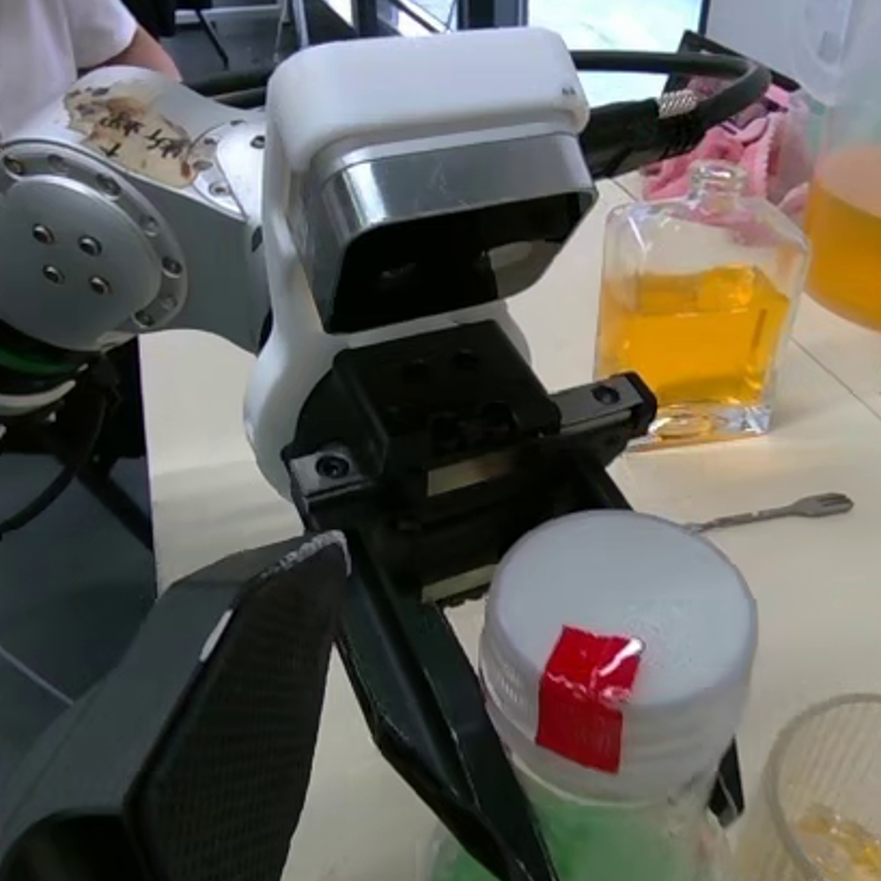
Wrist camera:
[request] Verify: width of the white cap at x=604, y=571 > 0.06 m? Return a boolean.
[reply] False
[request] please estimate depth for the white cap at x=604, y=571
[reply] 12.6 cm.
